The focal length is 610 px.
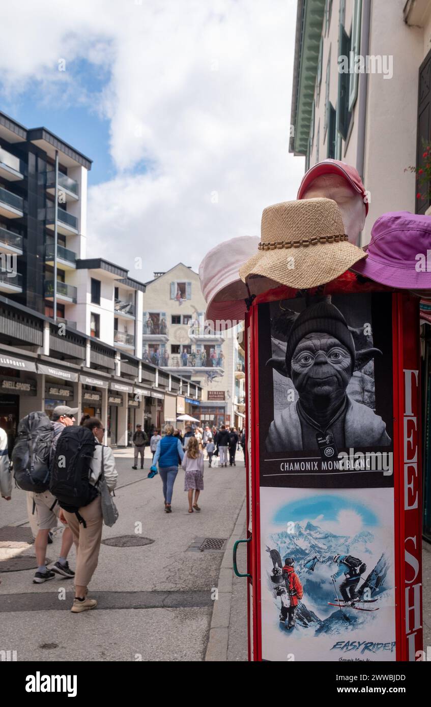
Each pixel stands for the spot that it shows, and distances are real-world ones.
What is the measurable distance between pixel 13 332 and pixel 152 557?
14.7m

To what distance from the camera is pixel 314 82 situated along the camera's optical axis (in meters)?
23.7

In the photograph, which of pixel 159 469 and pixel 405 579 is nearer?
pixel 405 579

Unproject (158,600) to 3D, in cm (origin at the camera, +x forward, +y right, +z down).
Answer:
(626, -58, 253)

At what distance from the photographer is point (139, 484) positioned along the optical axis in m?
18.4

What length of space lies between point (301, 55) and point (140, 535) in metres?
19.3

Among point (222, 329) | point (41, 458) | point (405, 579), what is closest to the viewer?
point (405, 579)

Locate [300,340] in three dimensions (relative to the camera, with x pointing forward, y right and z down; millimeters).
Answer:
(3064, 428, -65)

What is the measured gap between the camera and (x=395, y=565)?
116 inches

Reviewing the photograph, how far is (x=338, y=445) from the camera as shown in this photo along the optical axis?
117 inches

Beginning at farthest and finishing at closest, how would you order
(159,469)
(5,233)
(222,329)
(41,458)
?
(5,233), (159,469), (41,458), (222,329)

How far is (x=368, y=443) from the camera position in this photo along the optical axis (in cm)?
294

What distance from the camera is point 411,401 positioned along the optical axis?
9.73 feet

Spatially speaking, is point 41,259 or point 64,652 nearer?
point 64,652

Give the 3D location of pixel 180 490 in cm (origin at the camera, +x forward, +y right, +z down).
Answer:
(1722, -99, 386)

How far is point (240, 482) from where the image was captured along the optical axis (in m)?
19.5

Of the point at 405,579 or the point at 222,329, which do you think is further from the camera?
the point at 222,329

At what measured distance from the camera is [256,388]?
10.4 feet

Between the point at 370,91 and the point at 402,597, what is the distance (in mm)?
9174

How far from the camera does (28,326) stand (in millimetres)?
22438

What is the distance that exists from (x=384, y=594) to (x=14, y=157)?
40.3 meters

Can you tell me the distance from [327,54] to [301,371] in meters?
18.1

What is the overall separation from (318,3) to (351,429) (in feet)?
66.6
